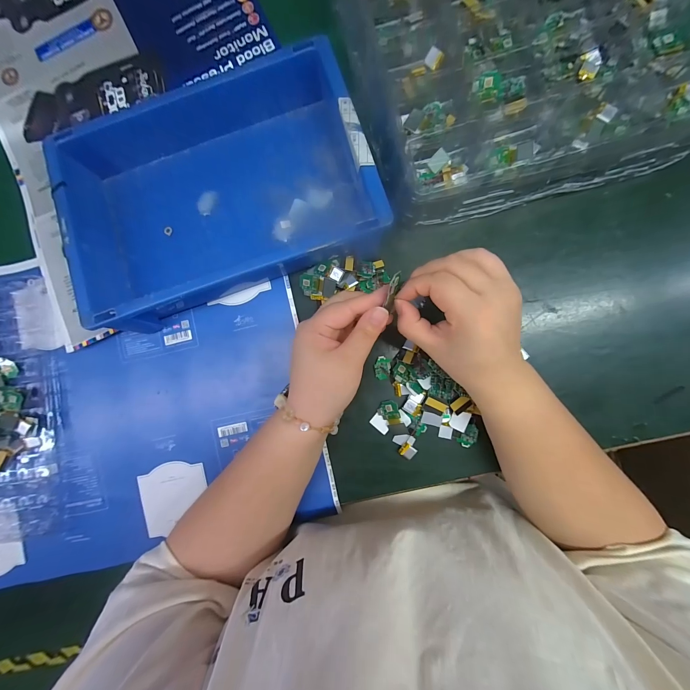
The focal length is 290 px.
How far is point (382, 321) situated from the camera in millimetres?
237

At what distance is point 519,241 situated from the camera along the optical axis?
0.327 metres

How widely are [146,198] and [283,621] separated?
43.0 cm

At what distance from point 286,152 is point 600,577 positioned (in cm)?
48.6

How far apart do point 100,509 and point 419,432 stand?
37.2 cm

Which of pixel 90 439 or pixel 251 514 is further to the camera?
pixel 90 439

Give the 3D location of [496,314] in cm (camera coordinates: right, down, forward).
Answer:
(10.9, -2.2, 21.0)

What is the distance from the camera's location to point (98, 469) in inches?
13.33

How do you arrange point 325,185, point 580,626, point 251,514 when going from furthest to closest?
point 325,185 → point 251,514 → point 580,626

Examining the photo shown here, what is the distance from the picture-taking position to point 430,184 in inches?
11.11

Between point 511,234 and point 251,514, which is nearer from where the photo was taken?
point 251,514

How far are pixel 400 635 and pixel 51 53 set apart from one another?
738mm

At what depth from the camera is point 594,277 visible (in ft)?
1.049

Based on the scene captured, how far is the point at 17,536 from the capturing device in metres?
0.334

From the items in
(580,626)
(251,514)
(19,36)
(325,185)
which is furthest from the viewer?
(19,36)

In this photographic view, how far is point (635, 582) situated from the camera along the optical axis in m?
0.214

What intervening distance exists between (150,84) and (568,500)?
0.649 metres

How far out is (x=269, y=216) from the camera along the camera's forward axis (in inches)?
12.72

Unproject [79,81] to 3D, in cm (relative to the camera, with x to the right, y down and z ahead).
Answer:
(-35.0, -34.7, 38.6)

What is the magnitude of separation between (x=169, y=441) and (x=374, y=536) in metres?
0.247

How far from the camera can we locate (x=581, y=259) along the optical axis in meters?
0.321

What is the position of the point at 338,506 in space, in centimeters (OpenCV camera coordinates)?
(-0.7, 17.8, 32.4)
